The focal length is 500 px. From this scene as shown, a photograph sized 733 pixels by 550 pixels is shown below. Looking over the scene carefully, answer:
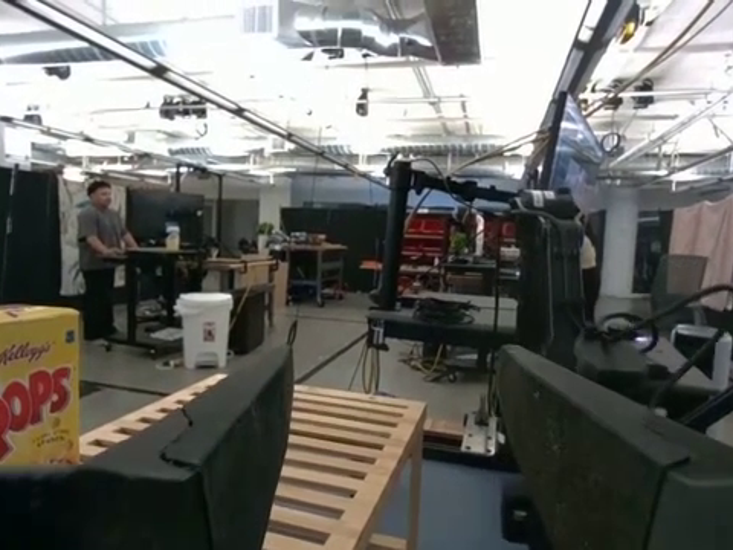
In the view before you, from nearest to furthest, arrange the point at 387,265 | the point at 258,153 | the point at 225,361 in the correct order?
the point at 387,265, the point at 225,361, the point at 258,153

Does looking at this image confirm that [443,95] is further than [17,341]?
Yes

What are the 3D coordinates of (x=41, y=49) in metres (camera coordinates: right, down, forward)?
(-2.689, -1.864, 3.992)

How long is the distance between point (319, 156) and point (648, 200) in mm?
3288

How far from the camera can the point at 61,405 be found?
0.27m

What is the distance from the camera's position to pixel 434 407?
3144 millimetres

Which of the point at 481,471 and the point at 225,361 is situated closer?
the point at 481,471

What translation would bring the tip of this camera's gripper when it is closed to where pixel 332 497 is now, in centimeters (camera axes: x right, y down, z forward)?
(-3.0, 12.6, 21.3)

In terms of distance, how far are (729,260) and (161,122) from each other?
5.49 m

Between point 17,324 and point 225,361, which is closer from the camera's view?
point 17,324

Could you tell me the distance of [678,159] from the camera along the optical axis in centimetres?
464.5

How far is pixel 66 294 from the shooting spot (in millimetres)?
5013

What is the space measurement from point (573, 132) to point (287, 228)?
14.913 feet

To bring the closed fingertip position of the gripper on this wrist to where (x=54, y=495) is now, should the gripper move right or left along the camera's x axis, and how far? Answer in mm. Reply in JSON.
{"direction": "left", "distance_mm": 29}

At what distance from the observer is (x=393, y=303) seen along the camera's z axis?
4.349 ft

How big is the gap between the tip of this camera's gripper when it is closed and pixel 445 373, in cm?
388.8

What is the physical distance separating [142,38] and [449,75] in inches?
100.90

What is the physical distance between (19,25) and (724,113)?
234.62 inches

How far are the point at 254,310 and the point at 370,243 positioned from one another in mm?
1624

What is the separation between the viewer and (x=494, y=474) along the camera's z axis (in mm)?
722

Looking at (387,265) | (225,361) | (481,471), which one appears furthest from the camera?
(225,361)

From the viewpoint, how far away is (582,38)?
292.3 cm

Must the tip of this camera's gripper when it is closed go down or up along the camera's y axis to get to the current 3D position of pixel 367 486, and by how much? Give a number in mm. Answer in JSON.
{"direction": "down", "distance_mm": 127}

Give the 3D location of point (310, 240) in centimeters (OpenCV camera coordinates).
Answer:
(-62.6, -38.0, 550.4)

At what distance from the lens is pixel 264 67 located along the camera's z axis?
14.412 ft

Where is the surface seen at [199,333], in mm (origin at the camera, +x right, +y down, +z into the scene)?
(-1384, 487, 4038)

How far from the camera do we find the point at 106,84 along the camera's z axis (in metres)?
4.86
